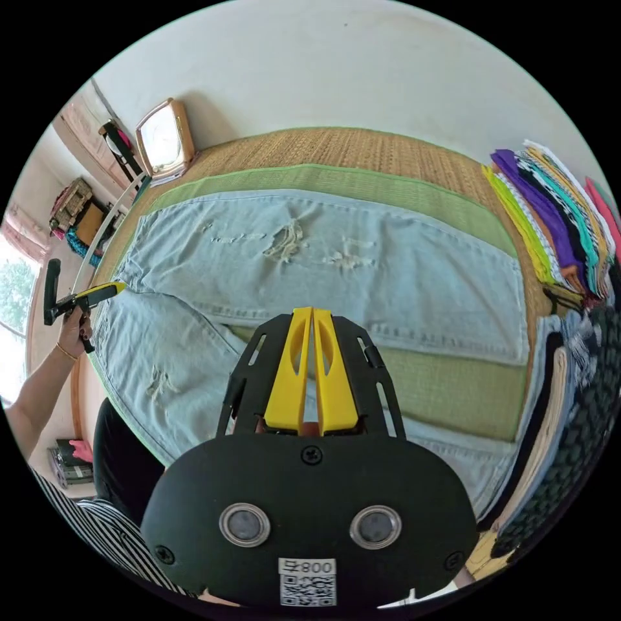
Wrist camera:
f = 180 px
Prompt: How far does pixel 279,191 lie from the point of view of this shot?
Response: 36.6 centimeters

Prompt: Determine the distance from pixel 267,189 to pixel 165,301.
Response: 35.9 centimeters

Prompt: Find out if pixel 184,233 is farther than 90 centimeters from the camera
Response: Nope

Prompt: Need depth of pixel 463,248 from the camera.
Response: 26.4 centimeters

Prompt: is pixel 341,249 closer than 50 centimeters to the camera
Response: Yep

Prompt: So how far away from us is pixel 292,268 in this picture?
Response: 30.3 centimeters

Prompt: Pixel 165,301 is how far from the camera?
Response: 32.4 centimeters

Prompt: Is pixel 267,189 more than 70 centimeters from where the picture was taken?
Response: Nope

